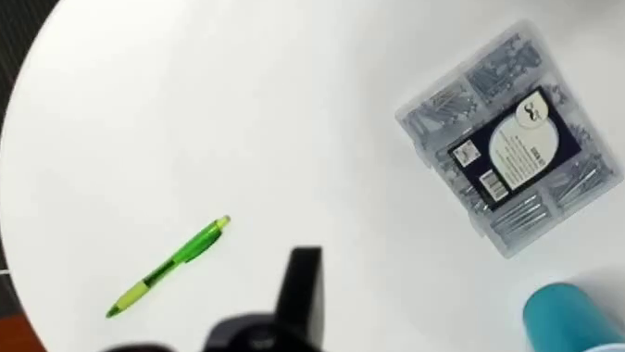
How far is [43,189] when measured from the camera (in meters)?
0.56

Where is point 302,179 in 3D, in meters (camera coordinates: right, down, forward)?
(-0.007, 0.003, 0.567)

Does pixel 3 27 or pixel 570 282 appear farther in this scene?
pixel 3 27

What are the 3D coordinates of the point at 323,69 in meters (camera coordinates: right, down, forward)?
(0.010, -0.083, 0.532)

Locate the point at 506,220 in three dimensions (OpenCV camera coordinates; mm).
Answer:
(173, 39, 590)

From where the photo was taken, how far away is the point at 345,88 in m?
0.54

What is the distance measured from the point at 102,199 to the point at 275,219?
0.457 feet

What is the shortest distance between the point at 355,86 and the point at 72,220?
25.4 cm

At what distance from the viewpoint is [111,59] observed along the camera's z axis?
52.3 centimetres

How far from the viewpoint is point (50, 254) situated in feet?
1.92

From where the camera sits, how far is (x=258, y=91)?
0.54 m

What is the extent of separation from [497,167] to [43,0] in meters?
0.97

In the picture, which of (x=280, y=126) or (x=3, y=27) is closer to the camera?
(x=280, y=126)

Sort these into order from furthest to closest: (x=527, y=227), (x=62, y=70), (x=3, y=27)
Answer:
(x=3, y=27) > (x=527, y=227) > (x=62, y=70)

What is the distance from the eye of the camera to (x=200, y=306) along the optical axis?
61.0 cm

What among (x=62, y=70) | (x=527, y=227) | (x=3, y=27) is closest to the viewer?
(x=62, y=70)

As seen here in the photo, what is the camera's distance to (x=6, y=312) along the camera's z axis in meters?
1.50

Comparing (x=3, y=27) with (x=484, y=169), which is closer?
(x=484, y=169)

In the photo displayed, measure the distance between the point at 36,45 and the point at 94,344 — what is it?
266 millimetres

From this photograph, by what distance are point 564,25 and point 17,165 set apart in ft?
1.45

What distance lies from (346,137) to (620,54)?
0.23 m

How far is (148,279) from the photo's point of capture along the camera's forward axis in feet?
1.96

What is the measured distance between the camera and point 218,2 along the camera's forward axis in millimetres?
511
